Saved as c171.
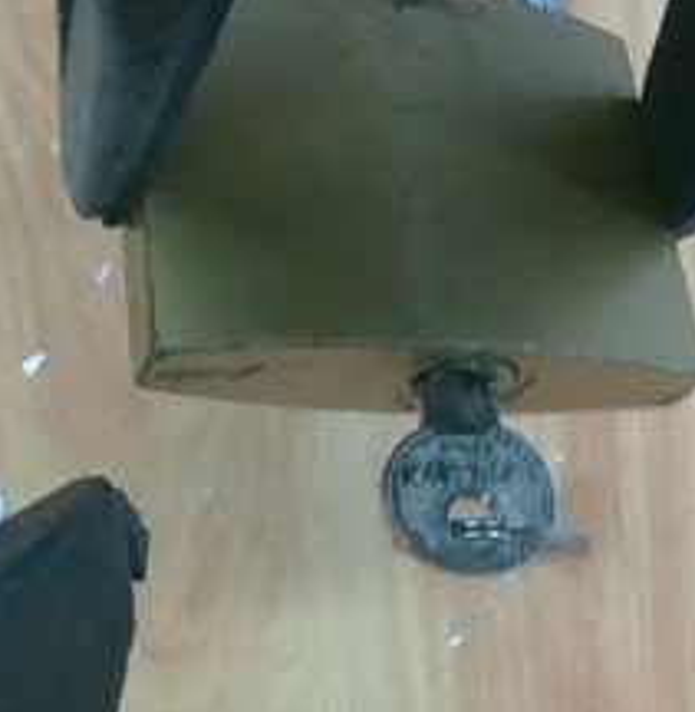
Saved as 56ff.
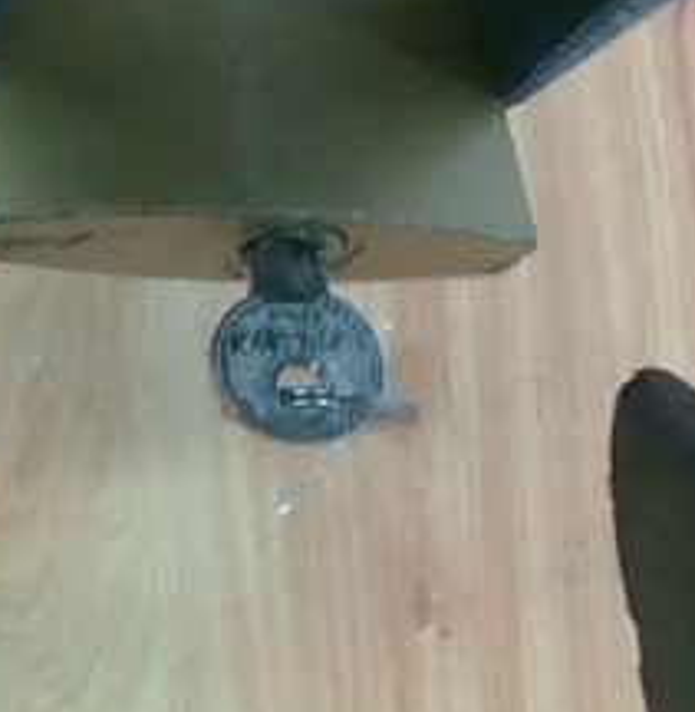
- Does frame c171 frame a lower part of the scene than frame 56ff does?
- no
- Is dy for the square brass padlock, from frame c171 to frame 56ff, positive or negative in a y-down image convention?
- negative
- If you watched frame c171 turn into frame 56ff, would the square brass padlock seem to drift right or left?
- left
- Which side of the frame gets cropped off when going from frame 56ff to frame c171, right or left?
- right
